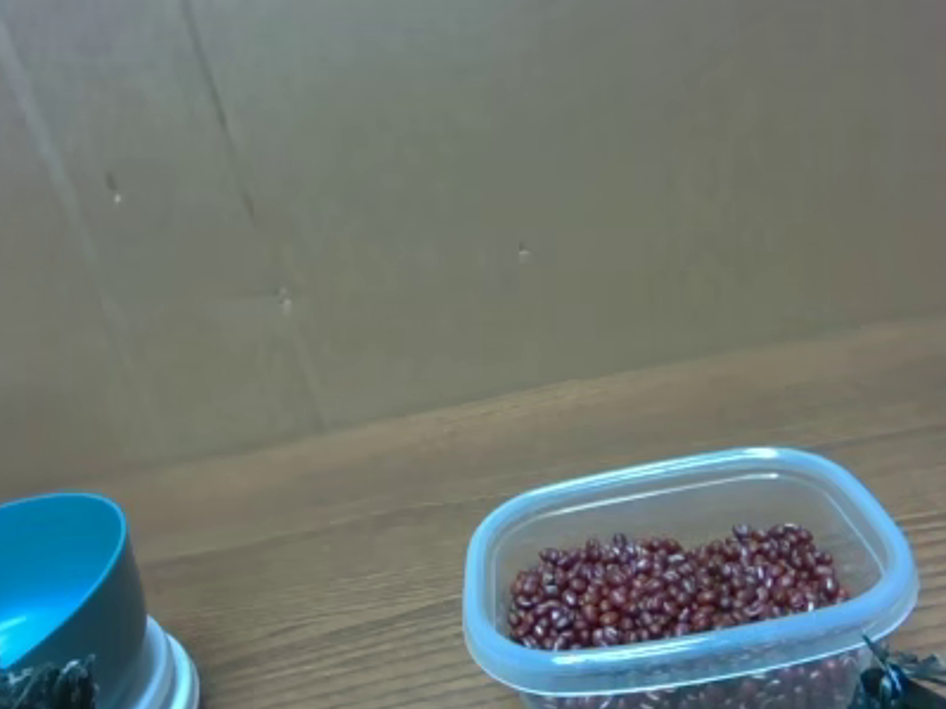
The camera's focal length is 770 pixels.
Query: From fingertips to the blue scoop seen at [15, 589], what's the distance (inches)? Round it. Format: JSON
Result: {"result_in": 15}
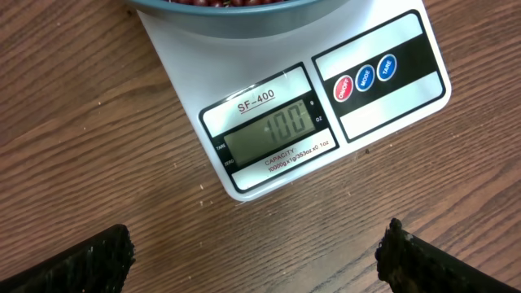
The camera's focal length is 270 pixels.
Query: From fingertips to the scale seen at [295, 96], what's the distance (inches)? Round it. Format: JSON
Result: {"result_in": 4}
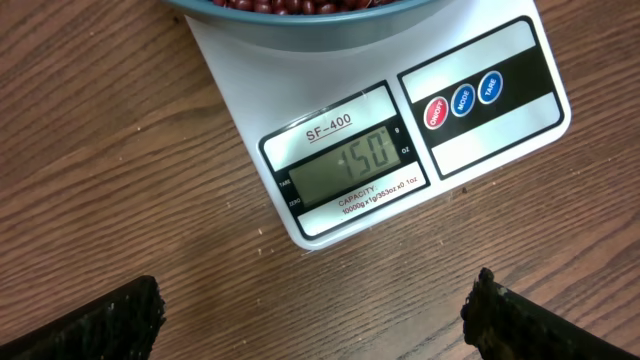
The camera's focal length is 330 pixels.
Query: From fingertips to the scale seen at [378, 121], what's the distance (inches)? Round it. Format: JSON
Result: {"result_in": 4}
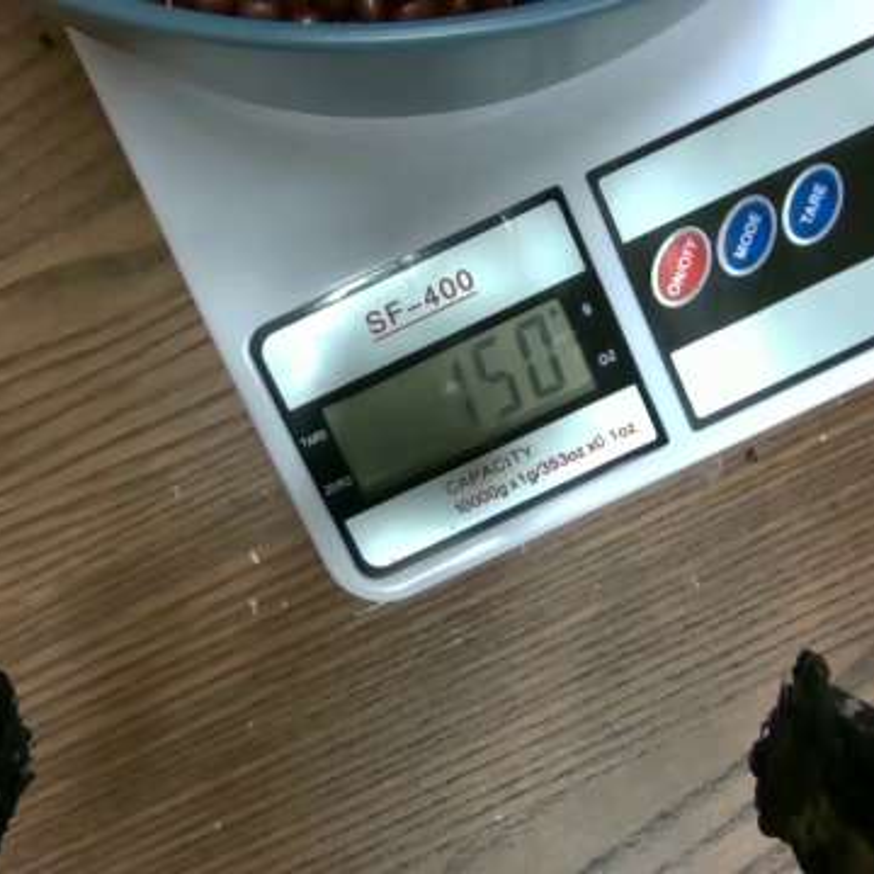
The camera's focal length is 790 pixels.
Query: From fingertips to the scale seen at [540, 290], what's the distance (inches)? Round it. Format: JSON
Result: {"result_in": 4}
